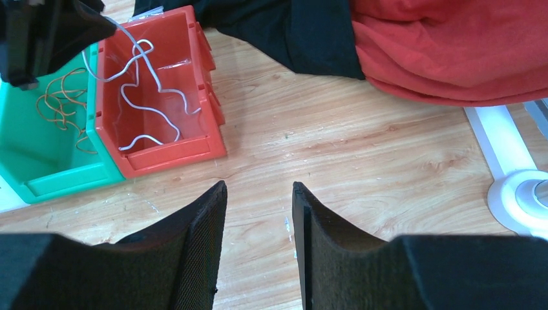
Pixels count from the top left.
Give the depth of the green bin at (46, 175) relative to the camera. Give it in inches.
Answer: 13.5 in
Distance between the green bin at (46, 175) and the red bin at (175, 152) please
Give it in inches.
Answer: 7.1 in
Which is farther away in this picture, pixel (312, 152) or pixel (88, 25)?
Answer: pixel (312, 152)
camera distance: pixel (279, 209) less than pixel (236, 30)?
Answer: yes
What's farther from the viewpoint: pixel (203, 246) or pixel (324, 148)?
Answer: pixel (324, 148)
